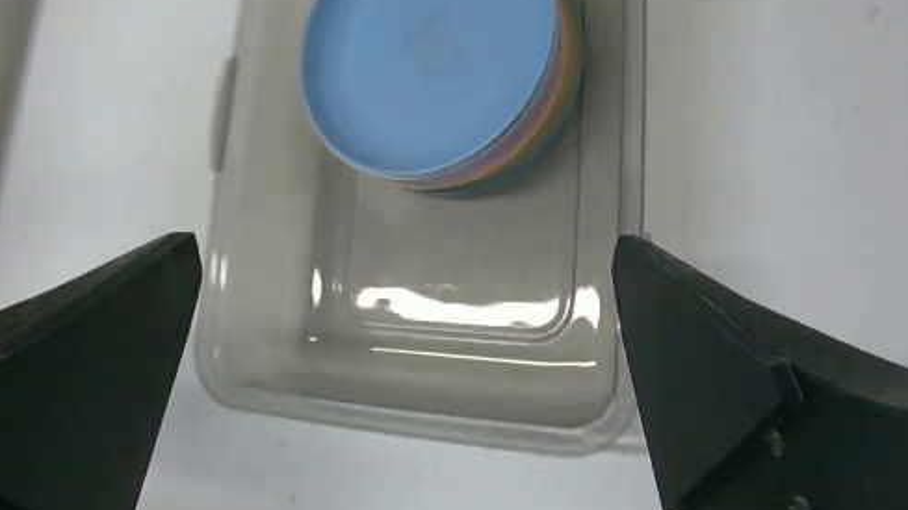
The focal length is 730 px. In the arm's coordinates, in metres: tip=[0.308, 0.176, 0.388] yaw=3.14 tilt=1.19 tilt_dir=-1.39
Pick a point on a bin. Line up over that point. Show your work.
Bin: pixel (415, 405)
Going straight down, the gripper lands at: (667, 334)
Offset right in the image ≈ -0.180 m
Offset up in the image ≈ -0.047 m
Image right, in the arm's axes = (cos(yaw), sin(yaw)) = (cos(3.14), sin(3.14)) = (-1.000, 0.002)
Image up, in the arm's axes = (-sin(yaw), cos(yaw)) = (-0.002, -1.000)
Move = offset right × image right + offset up × image up = -0.180 × (-1.000, 0.002) + (-0.047) × (-0.002, -1.000) = (0.180, 0.047) m
Target = tip + move = (0.308, 0.176) + (0.180, 0.047) = (0.488, 0.223) m
Length of the move = √(0.180² + 0.047²) = 0.186 m
Already lined up (within 0.02 m)? 0.186 ≥ 0.02, so no
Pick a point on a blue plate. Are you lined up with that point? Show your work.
Blue plate: pixel (424, 36)
Going straight down, the gripper lands at: (667, 334)
Offset right in the image ≈ -0.145 m
Offset up in the image ≈ 0.213 m
Image right, in the arm's axes = (cos(yaw), sin(yaw)) = (cos(3.14), sin(3.14)) = (-1.000, 0.002)
Image up, in the arm's axes = (-sin(yaw), cos(yaw)) = (-0.002, -1.000)
Move = offset right × image right + offset up × image up = -0.145 × (-1.000, 0.002) + 0.213 × (-0.002, -1.000) = (0.145, -0.213) m
Target = tip + move = (0.308, 0.176) + (0.145, -0.213) = (0.453, -0.037) m
Length of the move = √(0.145² + (-0.213)²) = 0.258 m
Lined up (within 0.02 m)? 0.258 ≥ 0.02, so no
